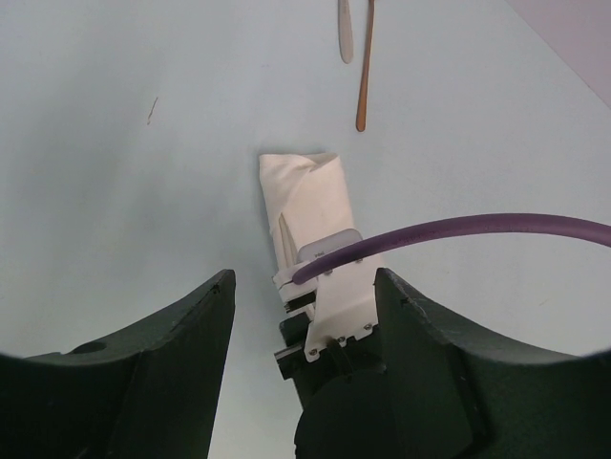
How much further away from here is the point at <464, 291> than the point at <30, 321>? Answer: 22.6 cm
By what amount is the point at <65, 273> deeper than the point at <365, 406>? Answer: 12.0 cm
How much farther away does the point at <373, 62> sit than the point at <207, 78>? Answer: 9.2 cm
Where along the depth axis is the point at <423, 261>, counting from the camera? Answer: 44.8 cm
